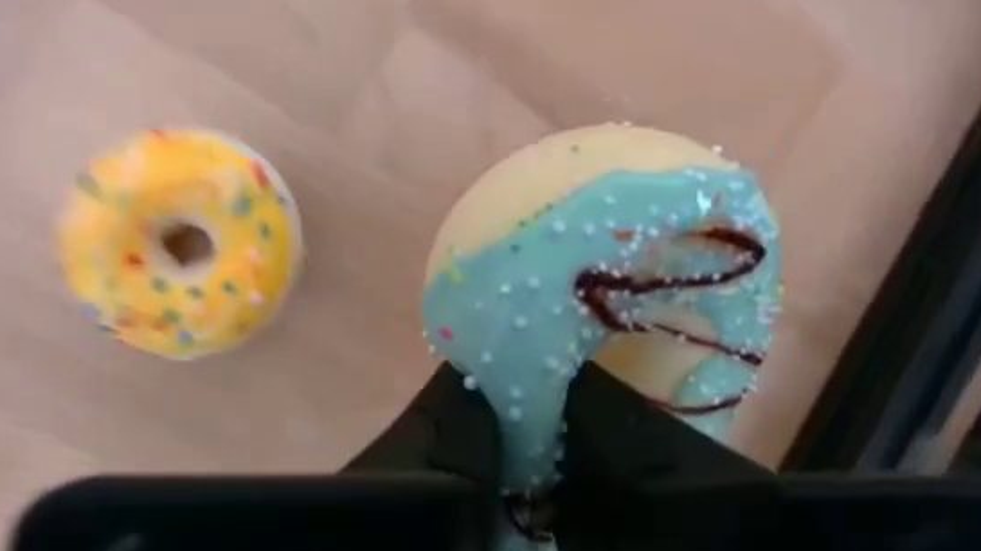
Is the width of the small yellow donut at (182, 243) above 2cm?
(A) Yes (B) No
(A)
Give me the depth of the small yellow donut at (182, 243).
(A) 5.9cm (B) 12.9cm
(B)
